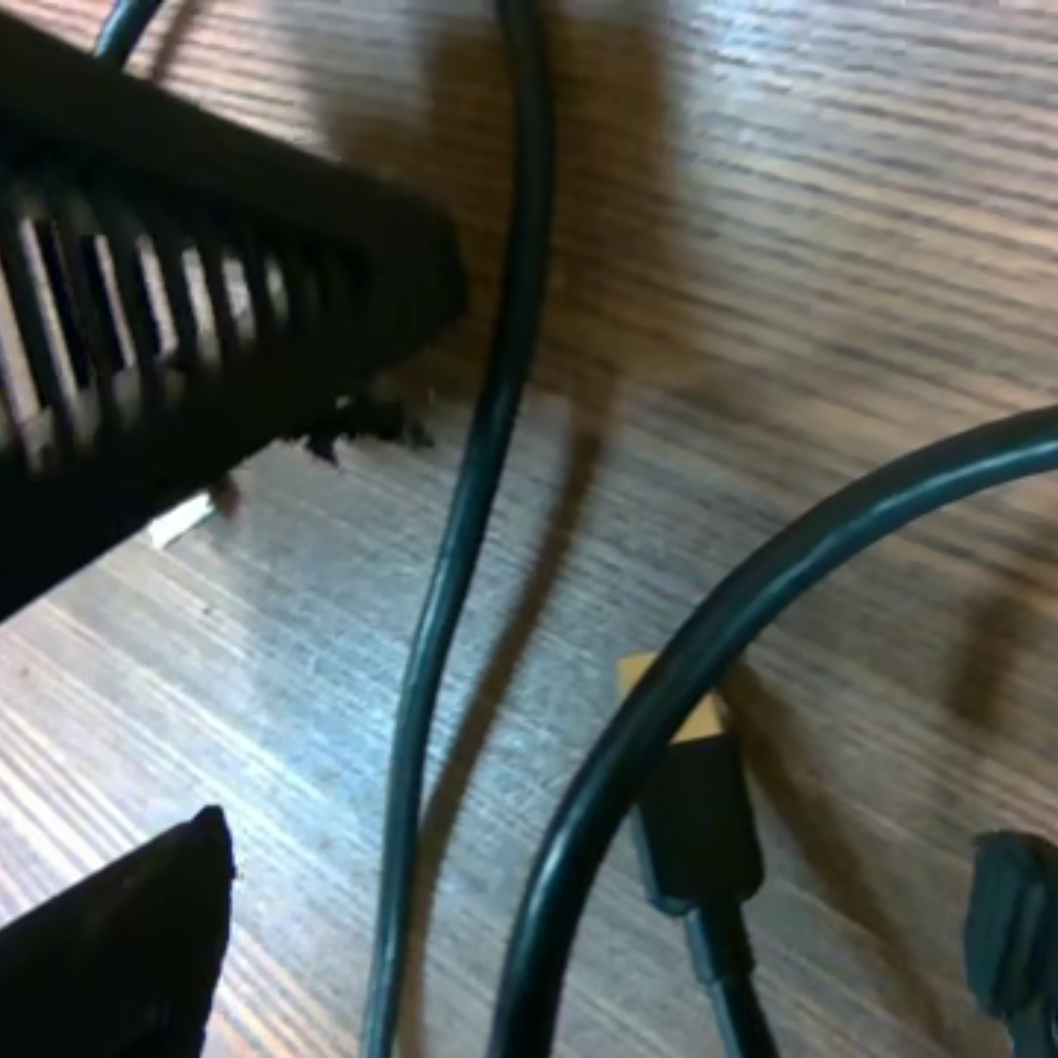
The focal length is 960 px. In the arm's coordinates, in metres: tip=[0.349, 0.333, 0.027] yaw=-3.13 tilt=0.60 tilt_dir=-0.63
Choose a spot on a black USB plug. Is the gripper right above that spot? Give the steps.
Black USB plug: pixel (697, 839)
Going straight down, the gripper lands at: (709, 800)
Gap right in the image: about -0.001 m
Gap up in the image: about -0.004 m
Image right, in the arm's axes = (cos(yaw), sin(yaw)) = (cos(-3.13), sin(-3.13)) = (-1.000, -0.012)
Image up, in the arm's axes = (-sin(yaw), cos(yaw)) = (0.012, -1.000)
Move = gap right * image right + gap up * image up = -0.001 * (-1.000, -0.012) + (-0.004) * (0.012, -1.000) = (0.001, 0.004) m
Target = tip + move = (0.349, 0.333) + (0.001, 0.004) = (0.350, 0.337) m
Distance to move = sqrt(0.001^2 + 0.004^2) = 0.004 m
Lined up (within 0.02 m)? 0.004 < 0.02, so yes
